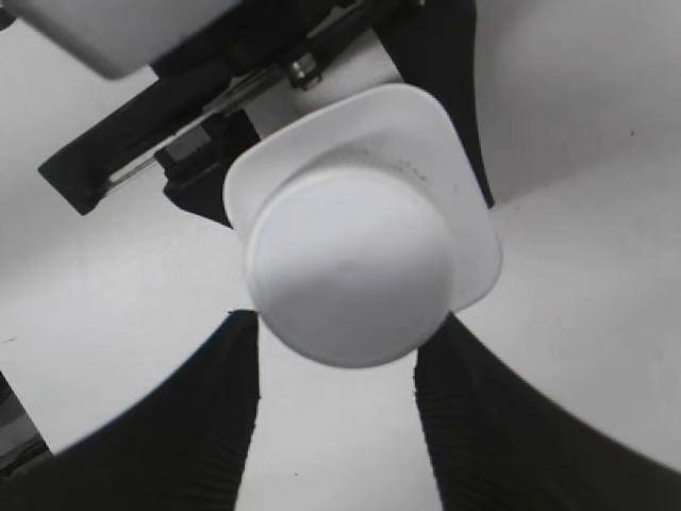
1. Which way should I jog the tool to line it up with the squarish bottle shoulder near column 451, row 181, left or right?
Right
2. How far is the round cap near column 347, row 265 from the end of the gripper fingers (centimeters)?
3.2 cm
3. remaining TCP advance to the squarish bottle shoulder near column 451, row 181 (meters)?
0.010 m
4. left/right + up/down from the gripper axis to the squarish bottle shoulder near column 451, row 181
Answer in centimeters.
Right by 2.6 cm / up by 3.6 cm
